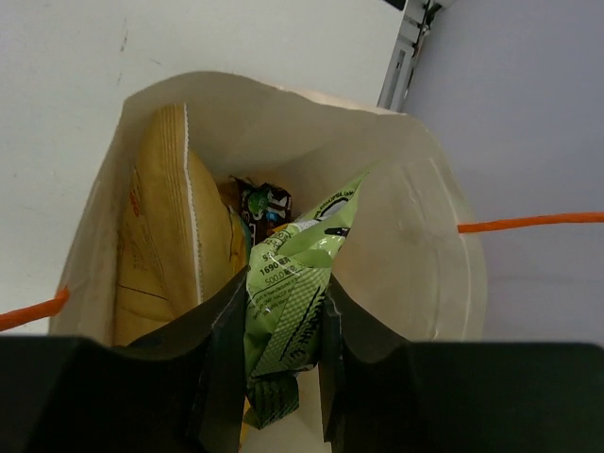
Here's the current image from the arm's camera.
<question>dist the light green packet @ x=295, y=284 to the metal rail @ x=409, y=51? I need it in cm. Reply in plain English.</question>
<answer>Straight line: 48.5 cm.</answer>
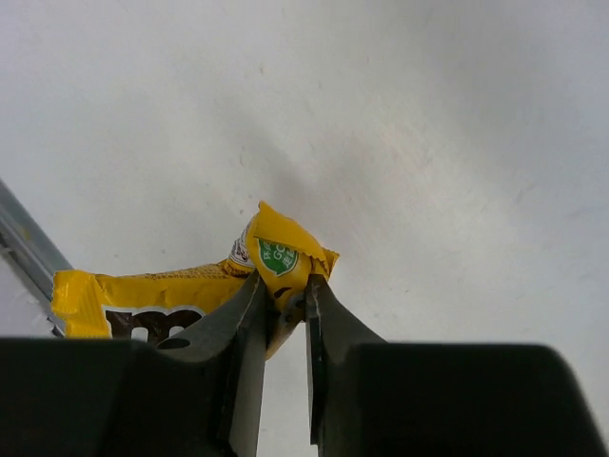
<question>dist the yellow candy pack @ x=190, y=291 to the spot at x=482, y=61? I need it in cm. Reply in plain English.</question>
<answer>Straight line: 19.6 cm.</answer>
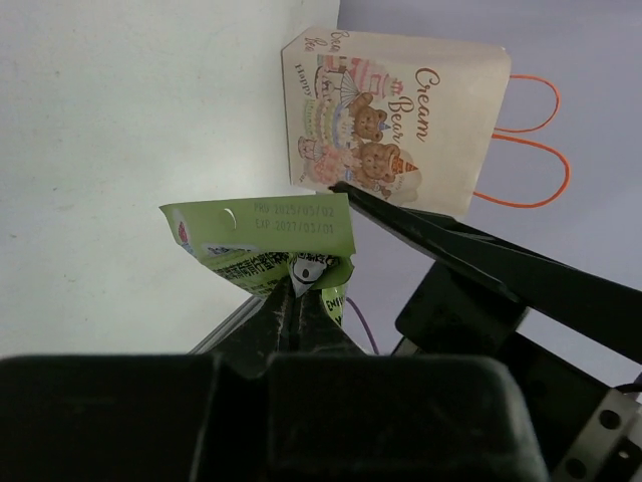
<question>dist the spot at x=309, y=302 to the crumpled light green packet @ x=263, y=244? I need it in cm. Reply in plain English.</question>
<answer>Straight line: 2.9 cm.</answer>
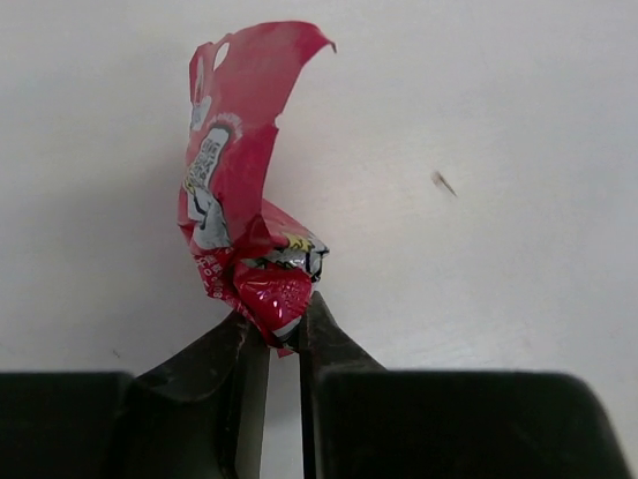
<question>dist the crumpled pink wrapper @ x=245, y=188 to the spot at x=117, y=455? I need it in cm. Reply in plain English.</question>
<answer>Straight line: 6.5 cm.</answer>
